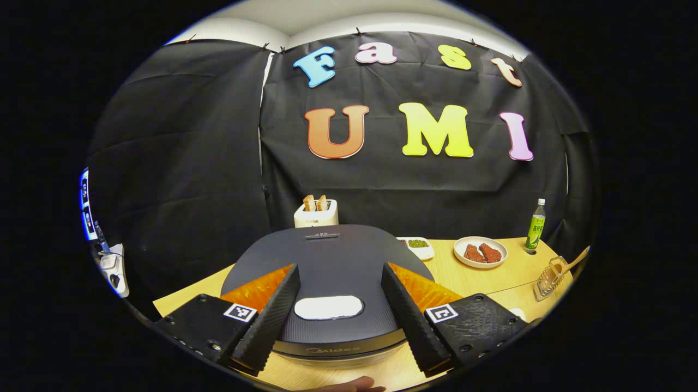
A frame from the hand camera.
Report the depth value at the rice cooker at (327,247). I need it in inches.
approx. 8.4 in
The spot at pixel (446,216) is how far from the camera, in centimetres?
approx. 70.4 cm
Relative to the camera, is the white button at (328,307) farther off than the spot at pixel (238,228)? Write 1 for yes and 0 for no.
0
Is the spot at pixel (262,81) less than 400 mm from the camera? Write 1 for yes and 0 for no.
0
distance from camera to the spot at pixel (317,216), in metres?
approx. 0.448 m
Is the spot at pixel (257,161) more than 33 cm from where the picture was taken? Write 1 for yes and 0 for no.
1
